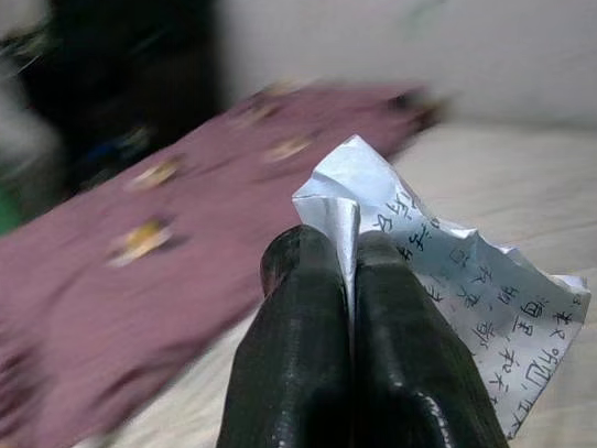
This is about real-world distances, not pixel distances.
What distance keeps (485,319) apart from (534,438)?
426 mm

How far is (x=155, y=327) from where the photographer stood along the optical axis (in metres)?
0.600

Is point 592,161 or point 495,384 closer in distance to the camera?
point 495,384

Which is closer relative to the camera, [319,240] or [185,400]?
[319,240]

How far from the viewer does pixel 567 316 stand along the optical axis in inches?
4.15

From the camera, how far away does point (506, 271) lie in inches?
4.14

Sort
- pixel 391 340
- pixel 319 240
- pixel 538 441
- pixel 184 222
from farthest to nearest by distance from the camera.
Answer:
pixel 184 222
pixel 538 441
pixel 319 240
pixel 391 340

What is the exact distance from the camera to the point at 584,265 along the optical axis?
657 mm

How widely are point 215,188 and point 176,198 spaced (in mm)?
83

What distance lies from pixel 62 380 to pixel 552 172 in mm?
927

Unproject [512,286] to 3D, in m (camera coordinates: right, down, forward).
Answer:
(0.050, 0.015, 0.105)

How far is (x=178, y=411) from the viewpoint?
51.5 centimetres

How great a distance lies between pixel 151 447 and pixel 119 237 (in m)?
0.459

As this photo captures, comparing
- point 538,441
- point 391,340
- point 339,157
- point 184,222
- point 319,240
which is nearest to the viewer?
point 391,340

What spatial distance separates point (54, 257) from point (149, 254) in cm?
18.5

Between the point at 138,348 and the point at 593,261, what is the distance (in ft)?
2.138

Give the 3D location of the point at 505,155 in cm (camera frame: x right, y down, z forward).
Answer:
(45.8, -15.2, 100.1)

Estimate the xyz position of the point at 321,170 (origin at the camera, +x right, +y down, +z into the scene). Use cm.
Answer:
(0.6, -1.3, 11.3)

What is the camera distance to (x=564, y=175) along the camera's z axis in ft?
2.945

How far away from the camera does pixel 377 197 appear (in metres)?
0.109

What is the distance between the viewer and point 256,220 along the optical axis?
830mm

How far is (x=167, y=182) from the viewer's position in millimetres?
1033

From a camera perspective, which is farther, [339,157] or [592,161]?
[592,161]
